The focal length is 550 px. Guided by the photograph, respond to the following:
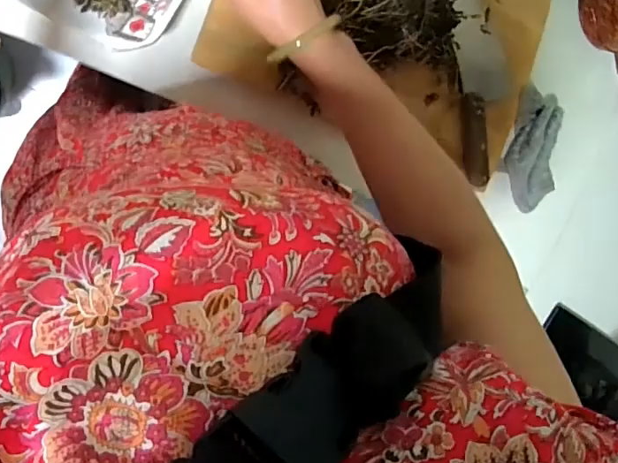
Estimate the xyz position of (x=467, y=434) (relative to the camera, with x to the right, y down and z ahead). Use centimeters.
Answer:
(5.9, 6.7, 17.5)

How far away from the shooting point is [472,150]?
65.9cm

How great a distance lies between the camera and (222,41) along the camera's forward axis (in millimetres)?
512

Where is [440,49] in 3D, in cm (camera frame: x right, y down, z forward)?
(15.2, -18.6, 55.2)

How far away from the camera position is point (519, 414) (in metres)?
0.184

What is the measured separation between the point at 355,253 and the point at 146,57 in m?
0.380

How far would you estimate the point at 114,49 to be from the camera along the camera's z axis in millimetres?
470

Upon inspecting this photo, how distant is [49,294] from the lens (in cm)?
16.9

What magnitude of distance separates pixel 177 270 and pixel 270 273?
0.114ft

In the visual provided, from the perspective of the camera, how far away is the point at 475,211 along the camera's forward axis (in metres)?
0.370

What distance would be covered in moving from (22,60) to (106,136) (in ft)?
3.080

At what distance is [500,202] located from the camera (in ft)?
2.471

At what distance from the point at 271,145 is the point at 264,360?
0.282 metres

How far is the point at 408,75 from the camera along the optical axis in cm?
60.7

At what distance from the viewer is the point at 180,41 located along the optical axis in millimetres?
510

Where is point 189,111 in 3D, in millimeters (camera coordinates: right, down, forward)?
(-98, -100, 440)
